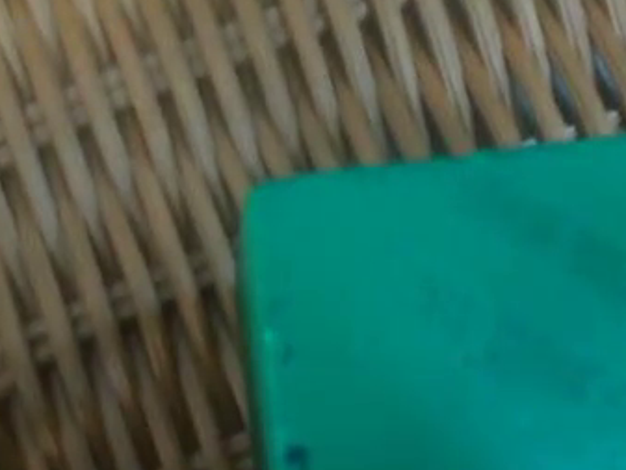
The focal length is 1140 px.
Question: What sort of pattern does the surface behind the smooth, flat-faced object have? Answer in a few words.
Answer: A woven pattern

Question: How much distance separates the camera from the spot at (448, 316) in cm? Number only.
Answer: 8.8

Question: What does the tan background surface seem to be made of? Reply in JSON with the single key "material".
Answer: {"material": "wicker"}

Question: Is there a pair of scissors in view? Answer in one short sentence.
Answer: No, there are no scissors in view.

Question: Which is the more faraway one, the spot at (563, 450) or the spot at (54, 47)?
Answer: spot at (54, 47)

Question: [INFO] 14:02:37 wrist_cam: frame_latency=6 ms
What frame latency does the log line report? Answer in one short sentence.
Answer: The reported frame latency is 6 ms.

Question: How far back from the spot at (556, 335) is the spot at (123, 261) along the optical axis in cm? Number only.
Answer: 4.9

